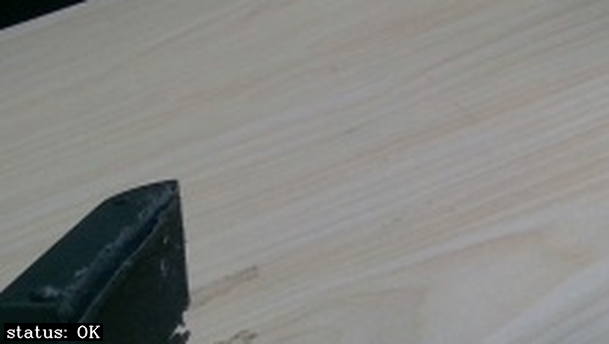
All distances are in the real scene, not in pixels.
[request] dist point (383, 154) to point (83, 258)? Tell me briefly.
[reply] Straight line: 7.5 inches.
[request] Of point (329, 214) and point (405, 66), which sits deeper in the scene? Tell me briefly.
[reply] Probably point (405, 66).
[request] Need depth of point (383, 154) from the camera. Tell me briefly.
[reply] 10.0 inches or so.
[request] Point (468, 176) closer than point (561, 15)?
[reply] Yep
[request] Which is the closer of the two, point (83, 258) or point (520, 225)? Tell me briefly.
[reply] It's point (83, 258).
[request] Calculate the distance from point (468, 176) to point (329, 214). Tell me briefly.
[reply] The distance is about 2.3 inches.
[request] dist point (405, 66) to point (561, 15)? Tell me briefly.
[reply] It's about 3.3 inches.
